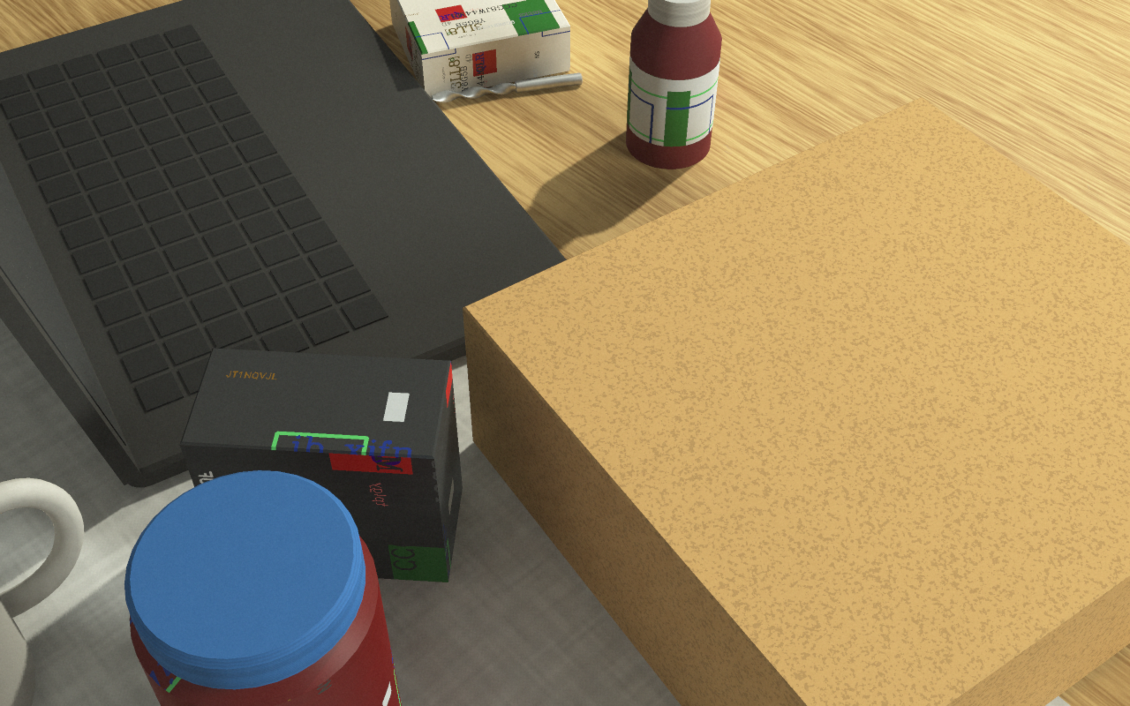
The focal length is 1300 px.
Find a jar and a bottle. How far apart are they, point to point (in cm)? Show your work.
Jar: pixel (259, 599), depth ≈ 35.7 cm
Bottle: pixel (673, 83), depth ≈ 63.4 cm
Gap in the image plane ≈ 24.2 cm
Depth gap = 63.4 − 35.7 = 27.7 cm
Total distance = √(gap in the image plane² + depth gap²) = √(24.2² + 27.7²) = 36.8 cm
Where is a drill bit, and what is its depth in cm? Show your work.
Pixel: (512, 87)
Edges: (432, 98), (582, 78)
Apparent size = √((582 − 432)² + (98 − 78)²) = 151 px
Physical size ≈ 8.4 cm
Depth = focal length × physical size / apparent size = 1300 × 8.4 / 151 = 72.3 cm
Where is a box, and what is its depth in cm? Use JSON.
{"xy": [342, 442], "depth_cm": 44.8}
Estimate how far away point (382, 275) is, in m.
0.600
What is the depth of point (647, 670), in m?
0.479
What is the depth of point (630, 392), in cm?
46.1
